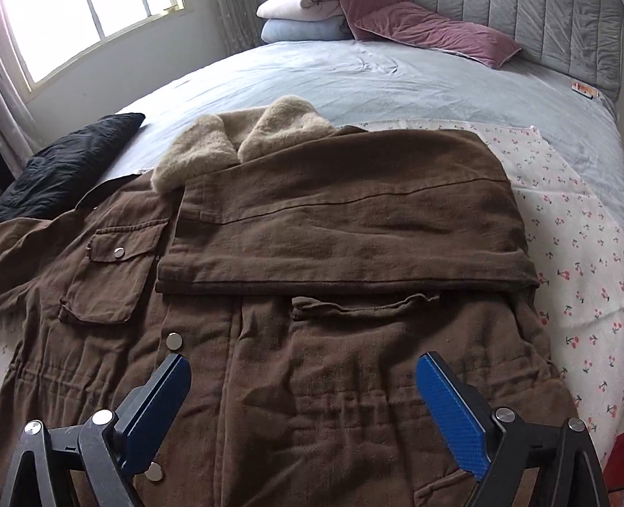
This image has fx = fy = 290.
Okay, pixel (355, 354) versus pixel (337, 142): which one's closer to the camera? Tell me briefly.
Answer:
Pixel (355, 354) is nearer the lens.
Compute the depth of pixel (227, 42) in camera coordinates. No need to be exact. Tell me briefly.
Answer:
I'd say 187 centimeters.
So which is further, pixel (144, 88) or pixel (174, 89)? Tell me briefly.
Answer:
The farther one is pixel (144, 88).
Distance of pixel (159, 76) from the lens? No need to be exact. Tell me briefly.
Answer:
Approximately 175 centimeters.
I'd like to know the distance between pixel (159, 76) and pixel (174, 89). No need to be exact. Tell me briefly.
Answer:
roughly 126 centimeters
